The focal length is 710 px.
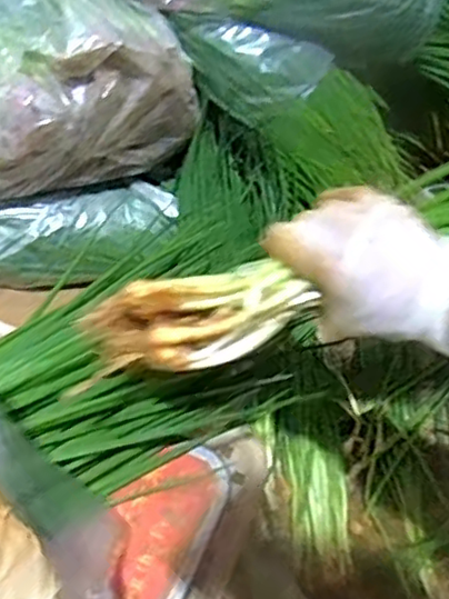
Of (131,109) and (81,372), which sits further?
(131,109)

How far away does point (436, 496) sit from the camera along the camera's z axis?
83.1 cm

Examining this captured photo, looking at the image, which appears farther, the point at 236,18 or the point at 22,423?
the point at 236,18

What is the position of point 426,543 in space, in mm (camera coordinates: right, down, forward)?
(222, 269, 786)

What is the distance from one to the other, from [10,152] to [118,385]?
1.082ft

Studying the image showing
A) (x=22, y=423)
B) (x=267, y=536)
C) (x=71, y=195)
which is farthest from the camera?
(x=71, y=195)

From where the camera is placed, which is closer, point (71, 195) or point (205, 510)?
point (205, 510)

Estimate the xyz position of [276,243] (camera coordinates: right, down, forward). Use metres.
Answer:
(0.031, -0.034, 0.432)

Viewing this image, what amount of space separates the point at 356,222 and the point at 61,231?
1.761 ft

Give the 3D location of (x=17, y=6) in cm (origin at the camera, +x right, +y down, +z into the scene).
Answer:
(-22.6, -32.0, 76.0)

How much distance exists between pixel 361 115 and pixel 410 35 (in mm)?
110

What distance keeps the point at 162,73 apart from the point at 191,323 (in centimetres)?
41.7

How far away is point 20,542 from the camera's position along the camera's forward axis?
1.068 ft

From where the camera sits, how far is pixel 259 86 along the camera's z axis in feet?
2.741

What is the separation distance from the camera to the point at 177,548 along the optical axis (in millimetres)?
537

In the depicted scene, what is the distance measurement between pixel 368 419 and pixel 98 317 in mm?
516

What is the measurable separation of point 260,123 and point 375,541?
0.507m

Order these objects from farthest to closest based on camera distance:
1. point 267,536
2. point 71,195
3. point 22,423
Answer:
point 71,195
point 267,536
point 22,423

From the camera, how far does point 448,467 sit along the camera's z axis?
0.860 metres

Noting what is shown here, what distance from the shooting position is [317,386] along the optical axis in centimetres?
87.0

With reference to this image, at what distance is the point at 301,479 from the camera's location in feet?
2.606

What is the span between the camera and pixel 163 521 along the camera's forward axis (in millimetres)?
544

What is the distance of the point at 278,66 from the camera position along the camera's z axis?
812 millimetres
